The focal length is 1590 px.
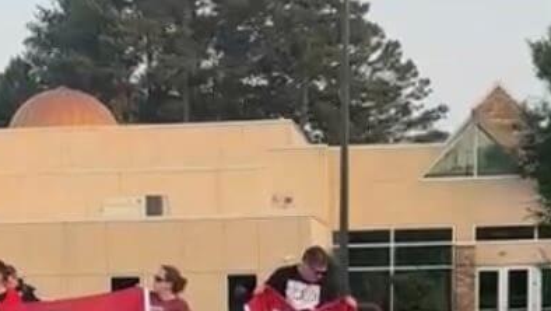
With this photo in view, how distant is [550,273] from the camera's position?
105ft

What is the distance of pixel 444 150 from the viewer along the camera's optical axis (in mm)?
49407

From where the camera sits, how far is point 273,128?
157 ft

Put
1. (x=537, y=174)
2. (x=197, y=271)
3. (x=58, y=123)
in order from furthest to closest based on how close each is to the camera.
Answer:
(x=58, y=123), (x=197, y=271), (x=537, y=174)

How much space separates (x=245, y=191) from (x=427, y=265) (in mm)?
6225

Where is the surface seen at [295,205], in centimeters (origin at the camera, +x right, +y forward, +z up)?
(59, 4702, -146)

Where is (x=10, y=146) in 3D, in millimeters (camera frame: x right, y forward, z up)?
(-7926, 47258, 279)

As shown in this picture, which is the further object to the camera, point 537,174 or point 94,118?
point 94,118

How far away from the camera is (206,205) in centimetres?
4680

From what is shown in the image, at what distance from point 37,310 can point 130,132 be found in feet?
110

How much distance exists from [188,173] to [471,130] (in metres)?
8.72

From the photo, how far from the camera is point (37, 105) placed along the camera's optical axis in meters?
54.5

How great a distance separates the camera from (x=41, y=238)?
44156 mm

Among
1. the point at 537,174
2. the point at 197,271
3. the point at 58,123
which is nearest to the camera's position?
the point at 537,174

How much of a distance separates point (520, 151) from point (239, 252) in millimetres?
11570

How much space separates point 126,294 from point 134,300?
103 millimetres

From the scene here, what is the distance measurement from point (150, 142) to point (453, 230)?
9.65 meters

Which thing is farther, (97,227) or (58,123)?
(58,123)

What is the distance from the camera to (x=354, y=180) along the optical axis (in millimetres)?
49213

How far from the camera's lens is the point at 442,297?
160 feet

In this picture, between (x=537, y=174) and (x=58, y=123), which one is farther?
(x=58, y=123)

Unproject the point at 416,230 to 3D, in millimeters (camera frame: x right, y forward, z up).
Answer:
(4282, 49027, -2291)

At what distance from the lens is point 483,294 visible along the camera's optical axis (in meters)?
49.0
